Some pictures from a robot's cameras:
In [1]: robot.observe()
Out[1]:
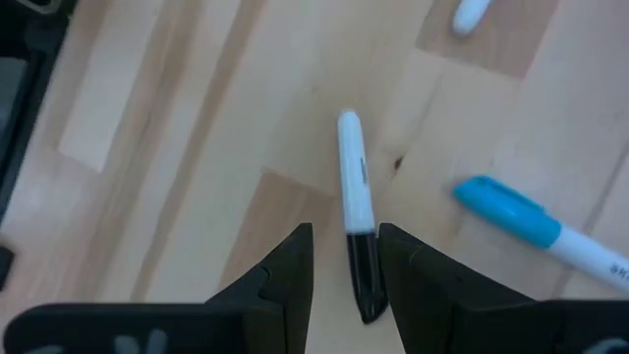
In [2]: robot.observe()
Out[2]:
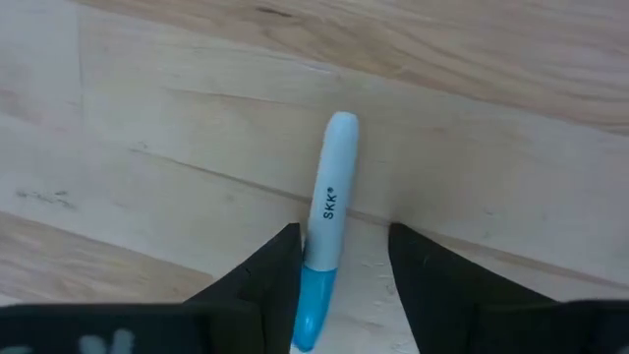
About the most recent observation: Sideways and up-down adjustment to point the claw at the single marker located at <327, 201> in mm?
7mm left; 19mm up.

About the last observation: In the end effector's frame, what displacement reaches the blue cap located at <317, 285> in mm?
10mm left; 6mm down; 20mm back.

